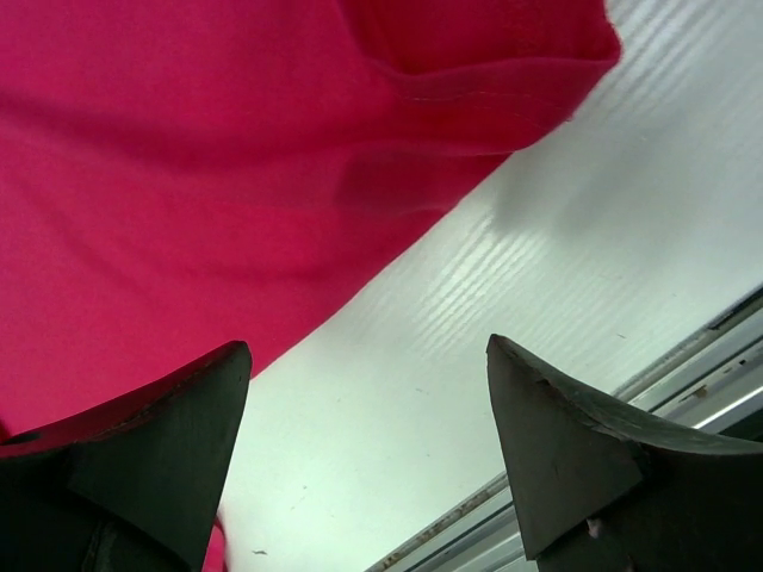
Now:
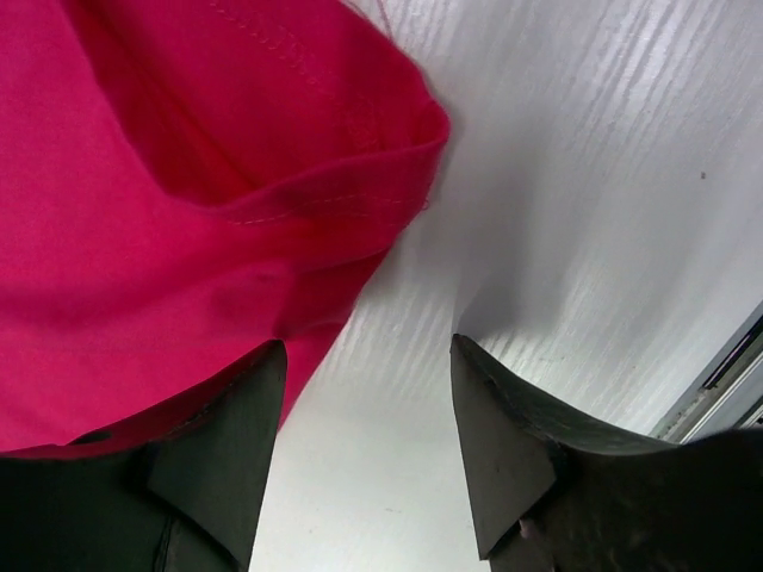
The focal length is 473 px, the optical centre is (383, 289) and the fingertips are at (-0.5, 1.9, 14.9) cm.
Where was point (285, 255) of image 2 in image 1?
[433, 138]
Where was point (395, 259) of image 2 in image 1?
[517, 160]
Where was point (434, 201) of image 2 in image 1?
[573, 115]
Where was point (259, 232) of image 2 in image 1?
[417, 110]
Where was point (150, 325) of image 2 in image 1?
[275, 180]
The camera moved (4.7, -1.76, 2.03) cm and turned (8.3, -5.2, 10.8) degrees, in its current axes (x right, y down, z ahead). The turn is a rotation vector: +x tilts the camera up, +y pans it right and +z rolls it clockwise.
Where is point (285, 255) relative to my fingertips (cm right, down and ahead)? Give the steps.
Same point in image 1: (433, 138)
Lens distortion: small
Corrected for the turn = (433, 138) rotated by (-8.3, 5.2, -10.8) degrees = (452, 199)
Disparity in x = 452 - 285 = 167 px
Pixels from centre = 452 - 383 = 69 px
Depth = (focal length · move right - pixels from centre · move ahead) / disparity = (473 · 4.7 - 69 · 2.03) / 167 = (2223.1 - 140.07) / 167 = 2083.03 / 167 = 12.5 cm
Right of the camera = (x - centre x) · depth / focal length = (285 - 383) · 12.5 / 473 = -2.6 cm
Down from the camera = (y - centre y) · depth / focal length = (255 - 289) · 12.5 / 473 = -0.9 cm
From the fingertips = (right, down, depth) - fingertips = (-2.6, -0.9, 12.5) - (-0.5, 1.9, 14.9) = (-2.1, -2.8, -2.4) cm
Would the fingertips close on that exact spot? no
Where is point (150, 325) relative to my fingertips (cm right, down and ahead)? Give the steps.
Same point in image 1: (275, 180)
Lens distortion: small
Corrected for the turn = (275, 180) rotated by (-8.3, 5.2, -10.8) degrees = (309, 268)
Disparity in x = 309 - 150 = 159 px
Pixels from centre = 309 - 383 = -74 px
Depth = (focal length · move right - pixels from centre · move ahead) / disparity = (473 · 4.7 - (-74) · 2.03) / 159 = (2223.1 - (-150.22)) / 159 = 2373.32 / 159 = 14.9 cm
Right of the camera = (x - centre x) · depth / focal length = (150 - 383) · 14.9 / 473 = -7.3 cm
Down from the camera = (y - centre y) · depth / focal length = (325 - 289) · 14.9 / 473 = 1.1 cm
From the fingertips = (right, down, depth) - fingertips = (-7.3, 1.1, 14.9) - (-0.5, 1.9, 14.9) = (-6.8, -0.8, 0.0) cm
Would the fingertips close on that exact spot? no
